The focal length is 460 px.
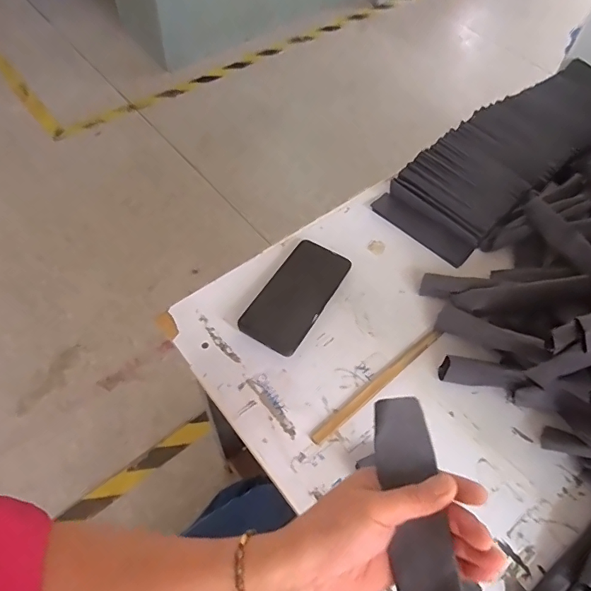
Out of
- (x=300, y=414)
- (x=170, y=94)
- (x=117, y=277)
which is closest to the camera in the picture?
(x=300, y=414)

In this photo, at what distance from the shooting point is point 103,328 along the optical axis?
141.2cm

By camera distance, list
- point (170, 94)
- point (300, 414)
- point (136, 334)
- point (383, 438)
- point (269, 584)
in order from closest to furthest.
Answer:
1. point (269, 584)
2. point (383, 438)
3. point (300, 414)
4. point (136, 334)
5. point (170, 94)

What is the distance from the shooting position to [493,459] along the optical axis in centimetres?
50.3

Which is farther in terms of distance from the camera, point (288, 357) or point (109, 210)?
point (109, 210)

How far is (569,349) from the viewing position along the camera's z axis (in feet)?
1.53

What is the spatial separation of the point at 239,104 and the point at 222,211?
0.57 m

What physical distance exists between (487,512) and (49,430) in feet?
3.93

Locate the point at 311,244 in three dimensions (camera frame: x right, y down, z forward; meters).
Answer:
(0.022, -0.069, 0.633)

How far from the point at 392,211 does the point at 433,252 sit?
0.09m

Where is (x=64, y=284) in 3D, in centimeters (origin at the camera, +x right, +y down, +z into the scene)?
(-70.1, -3.3, 140.4)

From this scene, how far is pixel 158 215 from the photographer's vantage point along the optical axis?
5.804ft

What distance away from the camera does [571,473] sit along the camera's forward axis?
1.613 ft

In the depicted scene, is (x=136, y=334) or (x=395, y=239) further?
(x=136, y=334)

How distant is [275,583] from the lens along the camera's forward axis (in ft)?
0.97

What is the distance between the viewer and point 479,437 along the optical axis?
513mm

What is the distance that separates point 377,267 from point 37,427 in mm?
1118

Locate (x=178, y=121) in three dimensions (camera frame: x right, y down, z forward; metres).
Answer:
(-0.520, -0.775, 2.056)

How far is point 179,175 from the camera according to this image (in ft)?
5.88

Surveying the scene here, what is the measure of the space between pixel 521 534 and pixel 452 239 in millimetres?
373

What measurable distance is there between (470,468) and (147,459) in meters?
0.98

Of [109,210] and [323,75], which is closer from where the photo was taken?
[109,210]

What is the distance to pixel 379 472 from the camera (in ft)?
1.09
